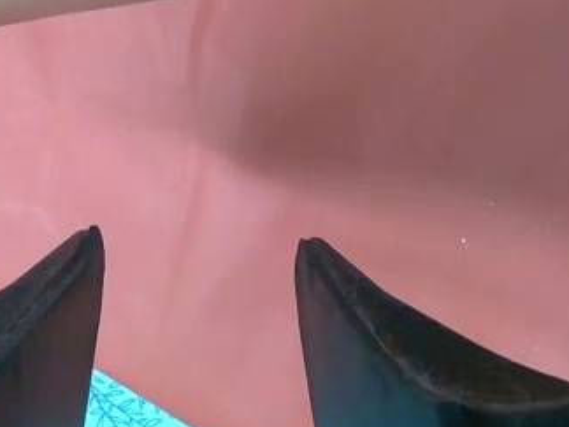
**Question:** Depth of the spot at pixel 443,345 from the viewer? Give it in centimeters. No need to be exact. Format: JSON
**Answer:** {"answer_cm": 9}

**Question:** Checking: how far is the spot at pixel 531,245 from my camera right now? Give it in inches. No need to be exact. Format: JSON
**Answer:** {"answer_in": 8}

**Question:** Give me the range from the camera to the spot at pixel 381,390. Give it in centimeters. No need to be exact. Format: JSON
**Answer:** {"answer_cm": 8}

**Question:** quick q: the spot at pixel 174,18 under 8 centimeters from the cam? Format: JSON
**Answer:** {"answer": false}

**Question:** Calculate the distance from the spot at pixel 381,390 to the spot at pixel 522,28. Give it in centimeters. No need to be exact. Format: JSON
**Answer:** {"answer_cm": 12}

